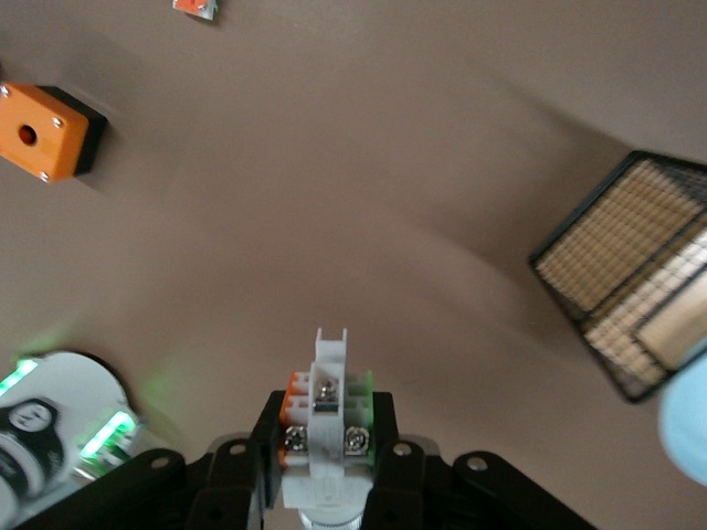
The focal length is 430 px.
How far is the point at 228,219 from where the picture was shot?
52.0 cm

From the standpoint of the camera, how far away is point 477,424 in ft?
1.929

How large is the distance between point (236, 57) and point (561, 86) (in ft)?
1.094

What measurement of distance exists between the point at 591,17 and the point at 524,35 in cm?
6.1

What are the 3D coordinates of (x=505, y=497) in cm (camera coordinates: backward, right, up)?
(-9.7, 3.4, -5.2)

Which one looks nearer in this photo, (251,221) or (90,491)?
(90,491)

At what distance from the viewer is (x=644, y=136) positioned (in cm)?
42.9

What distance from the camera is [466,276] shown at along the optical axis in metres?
0.509

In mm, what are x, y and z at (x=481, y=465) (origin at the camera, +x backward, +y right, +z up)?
(-108, 31, -50)

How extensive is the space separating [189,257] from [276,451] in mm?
460

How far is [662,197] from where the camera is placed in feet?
1.217

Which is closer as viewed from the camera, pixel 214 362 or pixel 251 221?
pixel 251 221

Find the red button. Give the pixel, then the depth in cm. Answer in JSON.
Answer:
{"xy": [28, 135], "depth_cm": 45.1}

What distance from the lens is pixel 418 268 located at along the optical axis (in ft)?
1.683

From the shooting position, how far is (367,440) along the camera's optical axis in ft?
0.434

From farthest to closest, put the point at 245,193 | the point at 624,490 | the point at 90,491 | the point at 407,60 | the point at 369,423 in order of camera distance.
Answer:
the point at 624,490 > the point at 245,193 > the point at 407,60 > the point at 369,423 > the point at 90,491

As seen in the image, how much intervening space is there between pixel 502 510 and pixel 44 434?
637 millimetres

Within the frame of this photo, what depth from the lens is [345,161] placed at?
18.72 inches
